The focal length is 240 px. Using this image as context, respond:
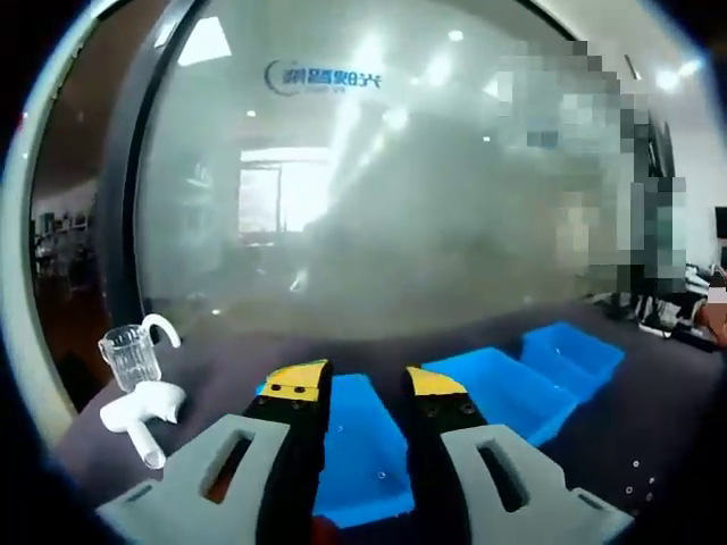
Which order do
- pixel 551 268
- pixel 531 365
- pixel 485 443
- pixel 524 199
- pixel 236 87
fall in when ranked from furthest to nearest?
pixel 551 268 → pixel 524 199 → pixel 236 87 → pixel 531 365 → pixel 485 443

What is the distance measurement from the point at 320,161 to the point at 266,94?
0.208m

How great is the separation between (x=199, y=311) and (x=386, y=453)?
0.456 meters

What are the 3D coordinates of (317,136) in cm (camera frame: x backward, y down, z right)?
(-41.2, -24.8, -10.2)

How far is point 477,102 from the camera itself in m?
0.453

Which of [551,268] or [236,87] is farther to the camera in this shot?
[551,268]

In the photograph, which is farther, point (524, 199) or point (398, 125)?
point (524, 199)

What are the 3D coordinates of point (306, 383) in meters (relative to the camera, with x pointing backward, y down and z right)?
(-0.089, 0.049, -0.027)

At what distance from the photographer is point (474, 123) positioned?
0.461 metres

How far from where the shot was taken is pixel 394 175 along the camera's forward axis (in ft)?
1.472

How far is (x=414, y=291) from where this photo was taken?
49.5 cm

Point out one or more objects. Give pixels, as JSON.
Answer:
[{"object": "frosted glass wall", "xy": [398, 204]}, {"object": "glass cup", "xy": [133, 354]}]

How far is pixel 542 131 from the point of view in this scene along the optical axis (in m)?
0.508

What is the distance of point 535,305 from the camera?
593mm

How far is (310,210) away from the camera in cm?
43.1

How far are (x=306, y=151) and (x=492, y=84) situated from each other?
528 millimetres

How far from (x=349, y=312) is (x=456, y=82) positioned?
23.41 inches

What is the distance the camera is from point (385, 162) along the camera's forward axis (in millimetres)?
442
